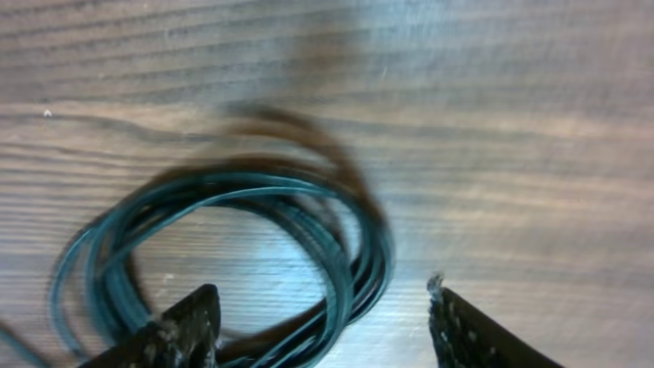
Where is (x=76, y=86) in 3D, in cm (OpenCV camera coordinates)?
(-9.9, -3.9, 12.9)

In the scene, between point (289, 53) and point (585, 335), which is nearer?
point (289, 53)

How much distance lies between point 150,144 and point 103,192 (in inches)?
1.34

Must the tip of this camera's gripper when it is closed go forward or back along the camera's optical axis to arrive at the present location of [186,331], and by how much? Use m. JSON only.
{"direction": "back", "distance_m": 0.020}

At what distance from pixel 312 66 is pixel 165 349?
102mm

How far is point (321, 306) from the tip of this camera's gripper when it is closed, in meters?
0.08

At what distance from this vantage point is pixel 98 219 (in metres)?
0.15

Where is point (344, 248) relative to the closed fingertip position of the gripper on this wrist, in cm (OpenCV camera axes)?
(0.9, -0.4, 6.1)

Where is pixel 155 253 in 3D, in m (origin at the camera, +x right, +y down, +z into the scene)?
(-0.083, 0.033, 0.158)

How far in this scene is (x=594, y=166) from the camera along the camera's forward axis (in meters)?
0.14

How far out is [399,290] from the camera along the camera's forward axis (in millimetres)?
166

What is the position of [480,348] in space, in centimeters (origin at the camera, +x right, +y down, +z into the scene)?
(3.0, 3.2, 6.5)

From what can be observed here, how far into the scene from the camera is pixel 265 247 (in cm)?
15.7

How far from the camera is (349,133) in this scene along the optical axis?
5.33 inches

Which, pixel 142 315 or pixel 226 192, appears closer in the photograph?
pixel 226 192

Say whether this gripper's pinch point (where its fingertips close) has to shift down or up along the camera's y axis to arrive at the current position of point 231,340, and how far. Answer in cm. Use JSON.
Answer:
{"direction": "down", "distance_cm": 5.1}

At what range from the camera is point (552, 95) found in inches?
5.07

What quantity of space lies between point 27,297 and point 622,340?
314mm

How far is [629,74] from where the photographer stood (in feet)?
0.41

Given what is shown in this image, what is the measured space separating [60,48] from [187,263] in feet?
0.34

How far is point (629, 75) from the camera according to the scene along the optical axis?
126 millimetres

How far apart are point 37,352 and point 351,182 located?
20.1 cm

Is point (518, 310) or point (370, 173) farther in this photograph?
point (518, 310)

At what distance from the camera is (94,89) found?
0.13 metres

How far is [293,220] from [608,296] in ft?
0.54
